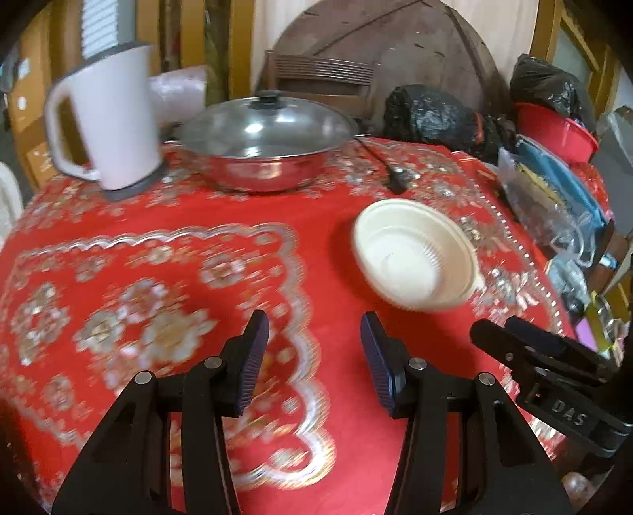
Estimate depth: the spot at pixel (165, 181). [centimetres] Just the number.
Answer:
33.1
Please tell me the depth of the spot at pixel (209, 369) as seen from the camera. [centimetres] Just the number.
Answer:
7.2
Please tell me the depth of the spot at pixel (364, 382) as seen from the camera. [centimetres] Just the number.
Answer:
18.9
Ranking the spot at pixel (417, 256) and the spot at pixel (468, 368) by distance from the camera, which comes out farther?
Answer:
spot at pixel (417, 256)
